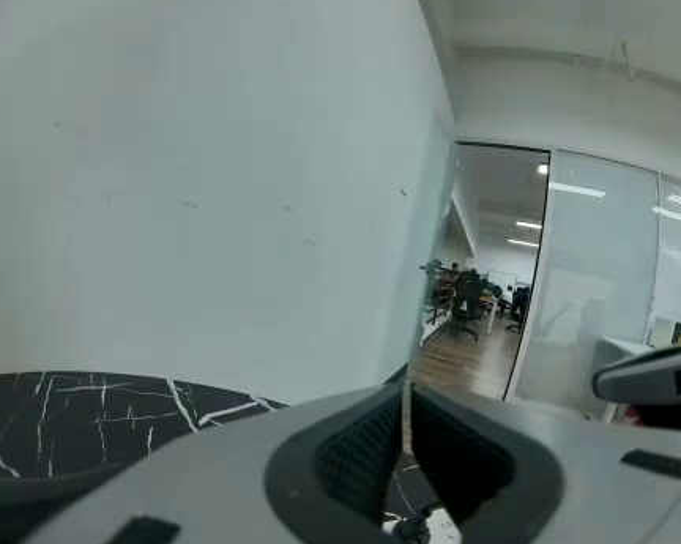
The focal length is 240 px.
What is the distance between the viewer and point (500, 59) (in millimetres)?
1474

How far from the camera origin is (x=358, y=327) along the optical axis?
1.138m

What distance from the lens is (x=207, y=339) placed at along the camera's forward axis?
0.533 meters

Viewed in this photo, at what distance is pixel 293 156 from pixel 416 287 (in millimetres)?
1341

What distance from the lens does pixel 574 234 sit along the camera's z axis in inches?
50.81

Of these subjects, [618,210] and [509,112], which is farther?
[509,112]

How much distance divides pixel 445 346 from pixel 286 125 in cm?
292.7

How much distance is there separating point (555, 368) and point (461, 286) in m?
1.768

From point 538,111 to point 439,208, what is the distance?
1.330m

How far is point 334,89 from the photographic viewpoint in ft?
2.164

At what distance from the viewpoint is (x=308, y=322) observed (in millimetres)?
834

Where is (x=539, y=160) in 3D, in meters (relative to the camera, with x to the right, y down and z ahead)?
(1.681, -1.016, 1.481)

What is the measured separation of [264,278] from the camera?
0.648m

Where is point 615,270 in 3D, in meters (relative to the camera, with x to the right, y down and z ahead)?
(2.088, -0.012, 1.065)

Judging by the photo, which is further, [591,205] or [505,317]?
[505,317]

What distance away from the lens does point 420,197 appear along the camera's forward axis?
1.418m

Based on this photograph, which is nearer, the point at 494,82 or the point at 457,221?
the point at 494,82

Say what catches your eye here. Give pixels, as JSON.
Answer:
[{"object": "strip", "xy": [439, 538]}]
